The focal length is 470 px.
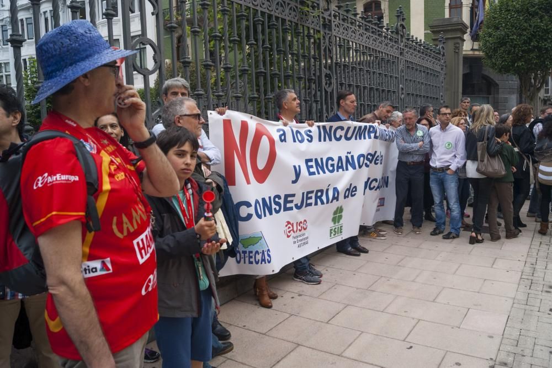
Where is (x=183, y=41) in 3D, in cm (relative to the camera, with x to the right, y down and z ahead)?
(-85, -132, 435)

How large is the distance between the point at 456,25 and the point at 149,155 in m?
13.3

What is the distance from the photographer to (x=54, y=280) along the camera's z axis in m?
1.48

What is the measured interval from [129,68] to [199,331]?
2087 mm

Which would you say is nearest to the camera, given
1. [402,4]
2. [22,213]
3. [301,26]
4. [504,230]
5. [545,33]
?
[22,213]

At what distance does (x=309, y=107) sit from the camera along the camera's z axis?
21.6ft

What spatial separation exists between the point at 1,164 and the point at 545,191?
7.42 meters

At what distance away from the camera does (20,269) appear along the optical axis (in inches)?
66.5

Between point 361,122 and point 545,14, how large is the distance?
1389 cm

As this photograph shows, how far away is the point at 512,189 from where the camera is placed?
23.1 feet

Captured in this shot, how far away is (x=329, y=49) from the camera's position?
6.79 meters

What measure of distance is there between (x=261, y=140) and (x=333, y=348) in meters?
2.12

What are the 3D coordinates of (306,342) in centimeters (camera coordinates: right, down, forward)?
(25, 129, 385)

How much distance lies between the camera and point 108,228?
1616mm

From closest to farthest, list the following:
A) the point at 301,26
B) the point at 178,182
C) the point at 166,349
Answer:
the point at 178,182 < the point at 166,349 < the point at 301,26

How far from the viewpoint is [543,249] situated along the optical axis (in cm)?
654

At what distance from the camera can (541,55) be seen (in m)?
17.0

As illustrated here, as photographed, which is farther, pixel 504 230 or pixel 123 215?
pixel 504 230

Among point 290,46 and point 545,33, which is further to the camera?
point 545,33

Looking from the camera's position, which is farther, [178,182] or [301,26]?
[301,26]

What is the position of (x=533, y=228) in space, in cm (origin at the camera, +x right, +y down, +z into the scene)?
(426, 74, 779)

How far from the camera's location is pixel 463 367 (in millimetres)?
3402

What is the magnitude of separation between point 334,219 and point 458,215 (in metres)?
2.46
